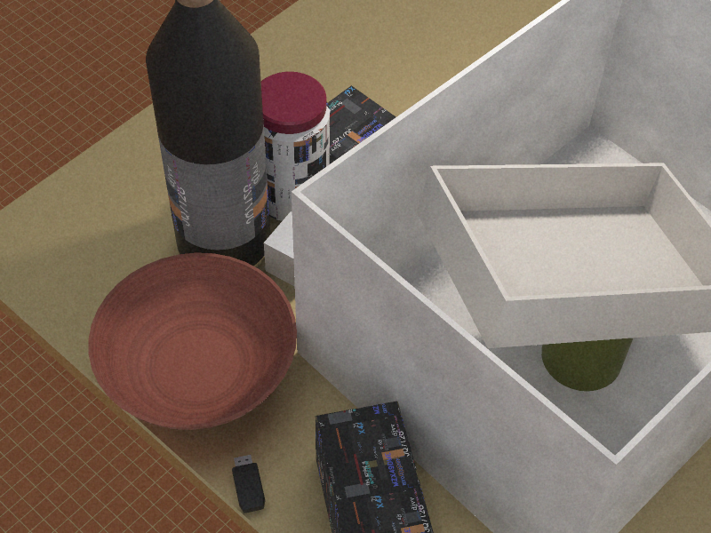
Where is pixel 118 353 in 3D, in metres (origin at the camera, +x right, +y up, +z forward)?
(-0.202, -0.074, 1.003)

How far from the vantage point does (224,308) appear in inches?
41.02

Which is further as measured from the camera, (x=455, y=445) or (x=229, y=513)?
(x=229, y=513)

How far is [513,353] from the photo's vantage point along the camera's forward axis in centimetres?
103.1

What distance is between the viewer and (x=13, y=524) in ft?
5.80

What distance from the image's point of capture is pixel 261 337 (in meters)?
1.02

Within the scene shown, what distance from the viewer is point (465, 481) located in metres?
0.92

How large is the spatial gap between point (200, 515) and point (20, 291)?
80.5 cm

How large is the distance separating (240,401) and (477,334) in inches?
8.61

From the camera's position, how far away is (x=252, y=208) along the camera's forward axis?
102.1cm

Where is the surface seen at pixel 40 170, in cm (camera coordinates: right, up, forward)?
(-58.3, 17.8, 217.7)

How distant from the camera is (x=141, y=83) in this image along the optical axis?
2314 millimetres

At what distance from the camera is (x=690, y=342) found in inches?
41.02

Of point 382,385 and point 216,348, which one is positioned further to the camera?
point 216,348

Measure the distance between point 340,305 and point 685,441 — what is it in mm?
283

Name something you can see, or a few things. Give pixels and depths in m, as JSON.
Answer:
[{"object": "jar", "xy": [293, 135], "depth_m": 1.017}, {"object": "tray", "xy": [571, 250], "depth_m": 0.954}]

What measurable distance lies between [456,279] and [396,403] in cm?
11.0

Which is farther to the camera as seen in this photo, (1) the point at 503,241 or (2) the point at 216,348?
(2) the point at 216,348
